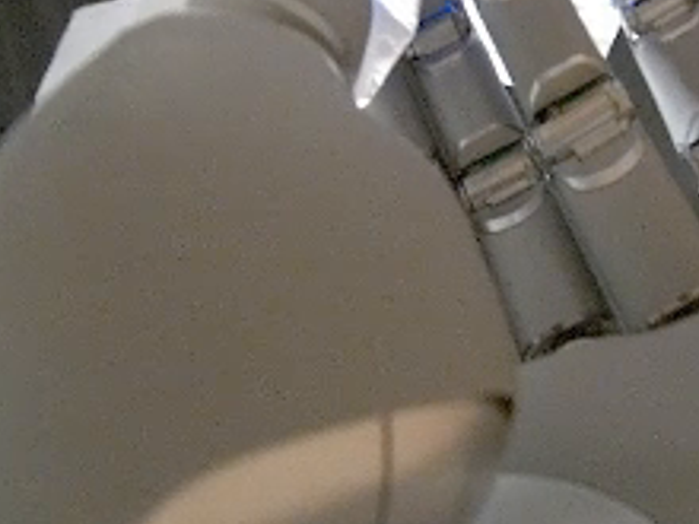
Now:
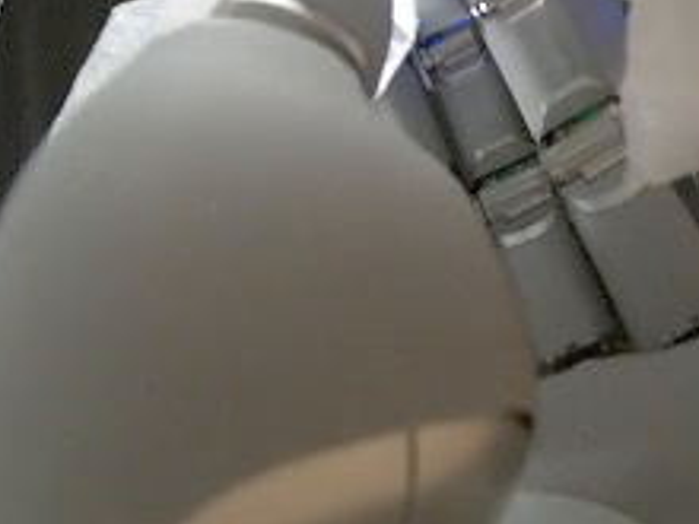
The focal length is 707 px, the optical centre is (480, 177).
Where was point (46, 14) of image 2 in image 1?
out of view
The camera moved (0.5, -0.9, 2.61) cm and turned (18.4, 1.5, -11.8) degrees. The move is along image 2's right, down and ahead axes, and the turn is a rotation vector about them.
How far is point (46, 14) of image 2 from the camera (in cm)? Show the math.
In image 1: out of view, so can't triangulate
Estimated depth: about 68.5 cm
